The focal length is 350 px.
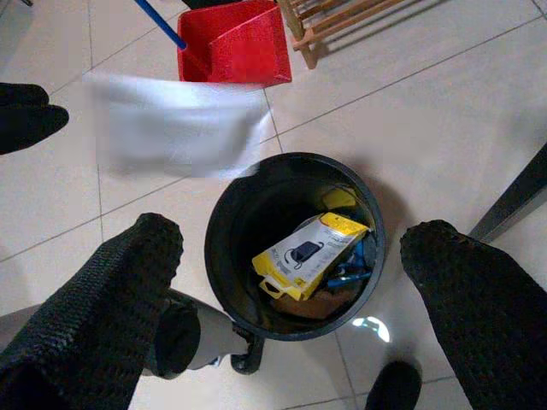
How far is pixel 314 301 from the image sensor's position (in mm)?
584

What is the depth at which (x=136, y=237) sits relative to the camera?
0.276 ft

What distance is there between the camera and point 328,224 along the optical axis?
65.4 centimetres

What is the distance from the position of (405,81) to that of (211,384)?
0.753m

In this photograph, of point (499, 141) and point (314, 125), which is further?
point (314, 125)

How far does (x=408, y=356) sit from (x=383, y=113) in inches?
18.47

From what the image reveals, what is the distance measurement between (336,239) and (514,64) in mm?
466

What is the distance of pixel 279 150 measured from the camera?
0.786 m

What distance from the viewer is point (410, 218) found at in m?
0.634

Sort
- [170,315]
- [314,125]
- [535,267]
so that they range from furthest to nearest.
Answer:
[314,125], [535,267], [170,315]

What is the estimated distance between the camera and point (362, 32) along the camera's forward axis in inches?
30.58

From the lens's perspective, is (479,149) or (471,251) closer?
(471,251)

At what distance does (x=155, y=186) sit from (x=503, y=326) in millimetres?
914

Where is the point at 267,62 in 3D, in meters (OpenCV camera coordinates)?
(-0.020, -0.346, 0.854)

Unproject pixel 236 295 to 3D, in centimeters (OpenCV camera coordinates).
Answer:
(-6.1, 14.7, 54.0)

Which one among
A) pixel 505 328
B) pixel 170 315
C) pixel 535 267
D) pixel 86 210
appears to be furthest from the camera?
pixel 86 210

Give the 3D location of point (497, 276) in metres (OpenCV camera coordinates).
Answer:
(0.047, 0.016, 0.072)

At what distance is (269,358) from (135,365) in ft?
2.196

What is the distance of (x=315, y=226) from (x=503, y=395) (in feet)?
1.954

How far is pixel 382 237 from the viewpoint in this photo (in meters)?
0.447

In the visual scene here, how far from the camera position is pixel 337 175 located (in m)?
0.524

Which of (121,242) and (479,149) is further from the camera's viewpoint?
(479,149)

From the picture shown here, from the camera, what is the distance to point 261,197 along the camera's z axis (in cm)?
58.4
